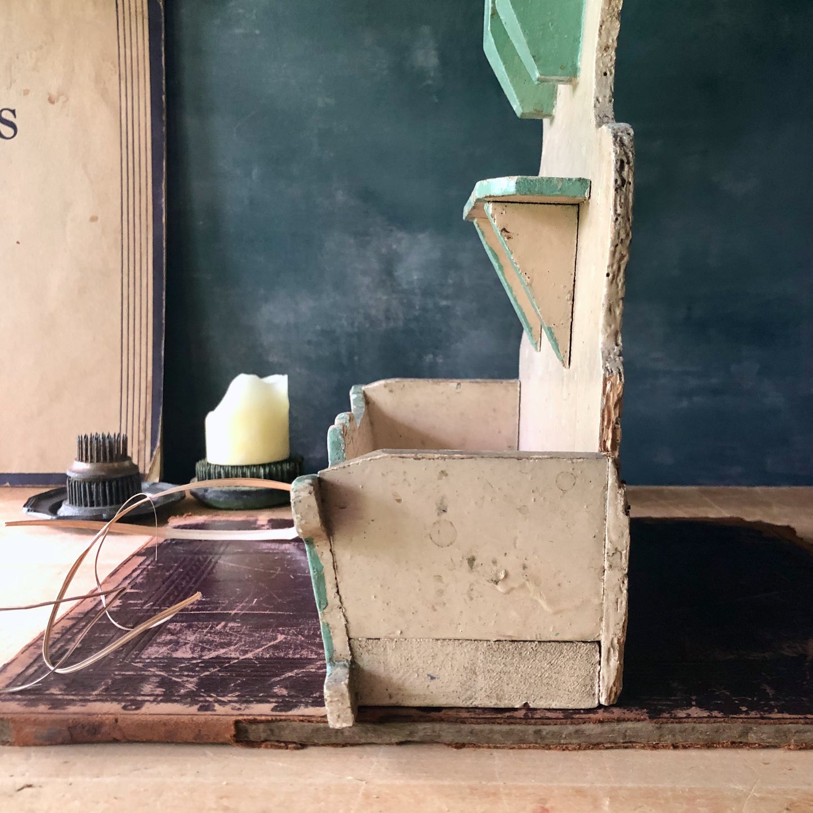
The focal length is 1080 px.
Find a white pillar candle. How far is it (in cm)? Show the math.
Pixel: (250, 423)
Endpoints: (222, 465), (281, 376)
Size in the image = sqrt((281 - 222)^2 + (465 - 376)^2) = 107 px
Real size: about 8.6 cm
Distance = focal length * real size / size in the image = 1080 * 8.6 / 107 = 86.8 cm
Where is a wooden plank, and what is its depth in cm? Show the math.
Pixel: (468, 544)
Endpoints: (332, 537), (602, 551)
Size in the image = sqrt((602 - 332)^2 + (551 - 537)^2) = 270 px
Real size: about 12.8 cm
Distance = focal length * real size / size in the image = 1080 * 12.8 / 270 = 51.2 cm
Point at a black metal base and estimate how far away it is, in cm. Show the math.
Pixel: (100, 513)
Endpoints: (23, 509), (182, 498)
Size in the image = sqrt((182 - 23)^2 + (509 - 498)^2) = 159 px
Real size: about 12.5 cm
Distance = focal length * real size / size in the image = 1080 * 12.5 / 159 = 84.9 cm
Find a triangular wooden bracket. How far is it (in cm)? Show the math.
Pixel: (533, 248)
Endpoints: (517, 177), (564, 365)
Size in the image = sqrt((564 - 517)^2 + (365 - 177)^2) = 194 px
Real size: about 10.5 cm
Distance = focal length * real size / size in the image = 1080 * 10.5 / 194 = 58.5 cm
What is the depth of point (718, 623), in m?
0.61
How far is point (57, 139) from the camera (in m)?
0.94
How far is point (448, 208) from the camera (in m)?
0.97
